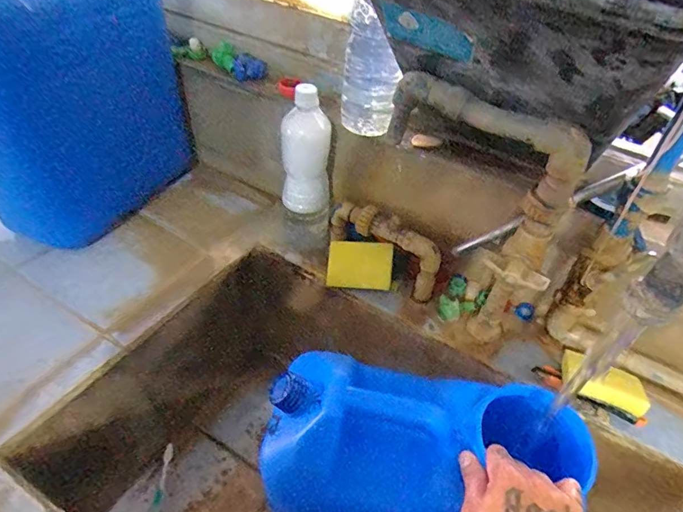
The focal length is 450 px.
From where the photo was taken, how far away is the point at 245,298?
2.416 feet

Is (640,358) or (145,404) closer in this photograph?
(640,358)

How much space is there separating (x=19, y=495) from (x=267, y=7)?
71.0cm

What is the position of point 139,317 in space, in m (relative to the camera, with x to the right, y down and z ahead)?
(-0.292, 0.089, 0.657)

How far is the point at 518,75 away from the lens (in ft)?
1.287

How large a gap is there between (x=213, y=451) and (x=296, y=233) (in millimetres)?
407

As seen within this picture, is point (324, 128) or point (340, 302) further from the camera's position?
point (340, 302)

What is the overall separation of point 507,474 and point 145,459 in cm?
60.3

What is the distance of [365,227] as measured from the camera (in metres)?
0.680

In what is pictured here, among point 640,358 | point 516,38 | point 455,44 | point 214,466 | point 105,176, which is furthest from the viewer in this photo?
point 105,176

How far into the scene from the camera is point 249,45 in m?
0.679

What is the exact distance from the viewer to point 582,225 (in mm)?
563

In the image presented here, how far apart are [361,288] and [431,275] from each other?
0.360 feet

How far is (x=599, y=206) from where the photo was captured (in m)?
0.536

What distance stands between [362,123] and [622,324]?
46.0cm

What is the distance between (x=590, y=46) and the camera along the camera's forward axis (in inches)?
12.33

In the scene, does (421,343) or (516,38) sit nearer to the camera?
(516,38)

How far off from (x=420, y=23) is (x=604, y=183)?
0.990 ft

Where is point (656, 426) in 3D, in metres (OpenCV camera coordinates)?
(0.427, 0.232, 0.586)

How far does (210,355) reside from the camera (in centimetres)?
75.8

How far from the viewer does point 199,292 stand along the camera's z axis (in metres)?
0.707

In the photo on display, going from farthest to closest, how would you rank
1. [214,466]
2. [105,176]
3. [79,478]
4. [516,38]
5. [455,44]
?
[105,176], [214,466], [79,478], [455,44], [516,38]

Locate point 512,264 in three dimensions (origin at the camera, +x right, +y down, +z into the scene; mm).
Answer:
(197, 10, 507)
